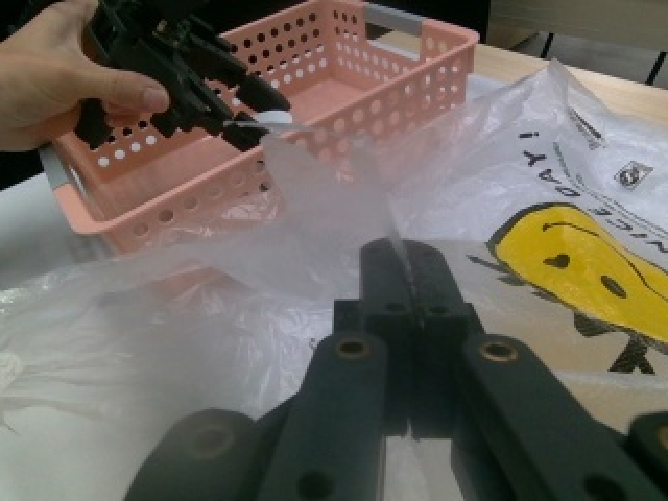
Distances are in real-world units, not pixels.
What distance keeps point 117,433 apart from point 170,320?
0.07 metres

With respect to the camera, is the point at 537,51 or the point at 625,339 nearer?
the point at 625,339

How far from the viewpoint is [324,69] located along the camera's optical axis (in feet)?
1.60

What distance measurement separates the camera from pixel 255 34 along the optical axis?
429mm

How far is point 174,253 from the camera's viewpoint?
26.5 cm

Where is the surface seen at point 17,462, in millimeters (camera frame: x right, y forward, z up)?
(-168, 248, -113)

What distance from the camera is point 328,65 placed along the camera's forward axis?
488 millimetres

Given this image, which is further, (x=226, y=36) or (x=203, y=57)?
(x=226, y=36)

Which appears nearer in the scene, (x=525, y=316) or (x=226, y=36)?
(x=525, y=316)

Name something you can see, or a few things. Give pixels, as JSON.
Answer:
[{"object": "bag", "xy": [332, 209]}]

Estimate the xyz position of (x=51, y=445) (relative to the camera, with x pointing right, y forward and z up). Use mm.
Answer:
(-152, 251, -106)

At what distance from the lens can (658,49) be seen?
4.086 ft

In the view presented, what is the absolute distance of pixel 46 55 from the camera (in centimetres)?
26.2

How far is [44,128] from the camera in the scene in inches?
11.83

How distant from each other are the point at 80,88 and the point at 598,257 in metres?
0.30

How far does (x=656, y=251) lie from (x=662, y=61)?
1760mm

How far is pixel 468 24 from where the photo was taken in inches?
48.24

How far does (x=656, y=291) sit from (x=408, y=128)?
18.8 centimetres
